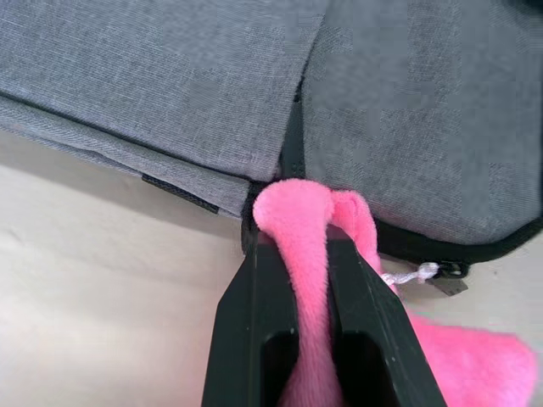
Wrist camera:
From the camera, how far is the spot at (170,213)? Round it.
Approx. 5in.
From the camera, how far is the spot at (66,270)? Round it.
Approx. 5in.
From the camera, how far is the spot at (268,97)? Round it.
Approx. 4in.
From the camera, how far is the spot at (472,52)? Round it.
Approx. 5in.
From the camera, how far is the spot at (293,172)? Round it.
Approx. 4in.
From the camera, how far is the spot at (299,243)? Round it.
Approx. 3in.
